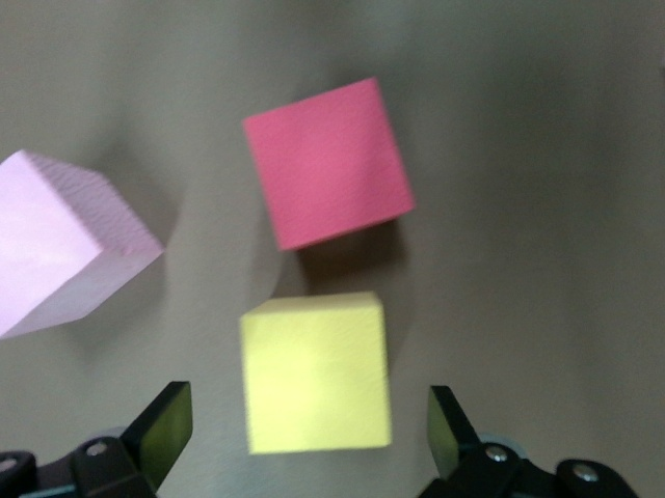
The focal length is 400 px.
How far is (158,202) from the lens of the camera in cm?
23.6

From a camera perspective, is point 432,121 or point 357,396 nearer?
point 357,396

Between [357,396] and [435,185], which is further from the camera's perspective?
[435,185]

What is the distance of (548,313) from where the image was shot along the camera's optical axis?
0.229 m

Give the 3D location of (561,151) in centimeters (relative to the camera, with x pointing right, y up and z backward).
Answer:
(12.9, 5.8, -22.9)

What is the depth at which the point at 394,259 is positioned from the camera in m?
0.231

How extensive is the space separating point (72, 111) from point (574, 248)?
0.998 feet

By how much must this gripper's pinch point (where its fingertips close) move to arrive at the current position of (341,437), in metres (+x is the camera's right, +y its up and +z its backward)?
(0.013, -0.015, -0.005)

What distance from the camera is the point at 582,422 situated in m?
0.228

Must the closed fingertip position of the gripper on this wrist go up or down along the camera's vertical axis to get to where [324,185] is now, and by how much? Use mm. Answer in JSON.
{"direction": "up", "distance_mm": 92}

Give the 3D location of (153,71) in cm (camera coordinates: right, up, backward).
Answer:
(-10.8, 10.8, -23.6)

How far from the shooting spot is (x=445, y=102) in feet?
0.757

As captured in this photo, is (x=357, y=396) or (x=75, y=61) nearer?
(x=357, y=396)

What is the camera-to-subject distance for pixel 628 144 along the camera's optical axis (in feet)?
0.746

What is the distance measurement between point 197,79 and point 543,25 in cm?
20.2

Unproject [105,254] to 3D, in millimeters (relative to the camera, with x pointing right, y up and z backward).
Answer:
(-105, -1, -182)

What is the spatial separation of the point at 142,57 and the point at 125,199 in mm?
85

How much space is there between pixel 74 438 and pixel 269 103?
23.0 cm

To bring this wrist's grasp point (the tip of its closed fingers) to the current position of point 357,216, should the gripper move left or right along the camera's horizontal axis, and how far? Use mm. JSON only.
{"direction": "right", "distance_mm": 20}

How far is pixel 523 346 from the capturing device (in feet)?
0.752

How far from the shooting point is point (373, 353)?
0.168m

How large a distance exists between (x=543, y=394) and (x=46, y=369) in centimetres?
29.2

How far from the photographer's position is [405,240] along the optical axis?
23.1cm

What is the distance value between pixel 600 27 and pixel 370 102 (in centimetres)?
16.0

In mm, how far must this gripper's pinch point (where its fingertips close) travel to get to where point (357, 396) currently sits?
20
